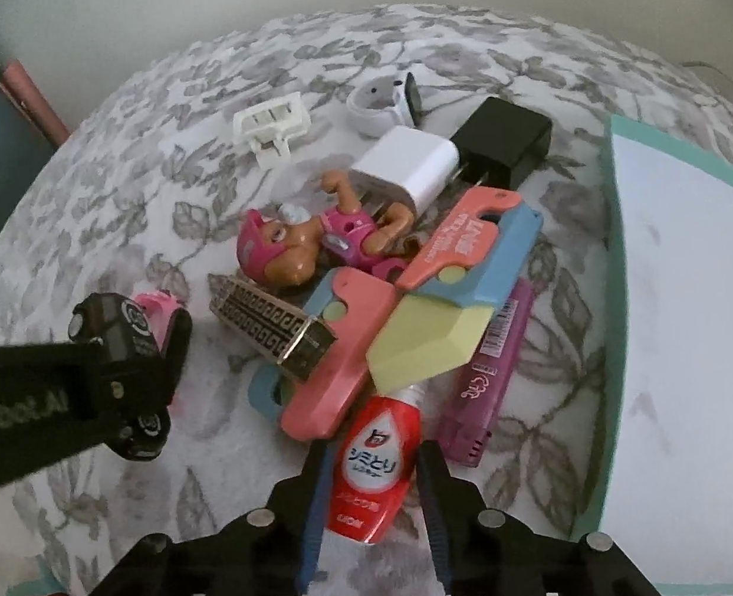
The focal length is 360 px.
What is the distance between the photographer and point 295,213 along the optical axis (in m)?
0.156

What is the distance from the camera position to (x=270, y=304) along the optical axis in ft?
0.439

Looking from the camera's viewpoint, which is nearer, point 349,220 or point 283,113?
point 349,220

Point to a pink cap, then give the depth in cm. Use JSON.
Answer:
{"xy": [257, 251], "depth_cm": 15.1}

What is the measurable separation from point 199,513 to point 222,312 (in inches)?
3.66

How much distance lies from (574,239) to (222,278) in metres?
0.186

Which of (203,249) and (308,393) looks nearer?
(308,393)

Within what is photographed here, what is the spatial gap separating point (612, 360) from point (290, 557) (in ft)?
0.420

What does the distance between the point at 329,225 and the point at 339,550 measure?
0.136 m

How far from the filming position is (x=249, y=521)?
0.069m

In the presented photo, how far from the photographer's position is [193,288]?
192mm

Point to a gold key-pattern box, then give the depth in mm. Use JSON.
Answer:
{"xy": [275, 331], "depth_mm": 121}

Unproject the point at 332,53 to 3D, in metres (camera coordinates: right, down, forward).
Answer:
(-0.035, -0.256, 0.314)

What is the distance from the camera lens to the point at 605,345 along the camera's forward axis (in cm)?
13.2

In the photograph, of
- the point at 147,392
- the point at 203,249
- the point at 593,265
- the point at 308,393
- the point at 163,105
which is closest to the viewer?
the point at 147,392

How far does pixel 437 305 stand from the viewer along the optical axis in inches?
4.79

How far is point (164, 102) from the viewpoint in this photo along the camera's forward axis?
0.373 meters

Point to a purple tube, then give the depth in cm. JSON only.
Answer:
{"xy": [487, 376], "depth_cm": 12.7}

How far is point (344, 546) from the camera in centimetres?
11.5

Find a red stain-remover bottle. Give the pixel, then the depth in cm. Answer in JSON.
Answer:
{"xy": [375, 469], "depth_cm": 10.8}

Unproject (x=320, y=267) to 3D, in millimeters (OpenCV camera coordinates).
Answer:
(-20, -14, 160)
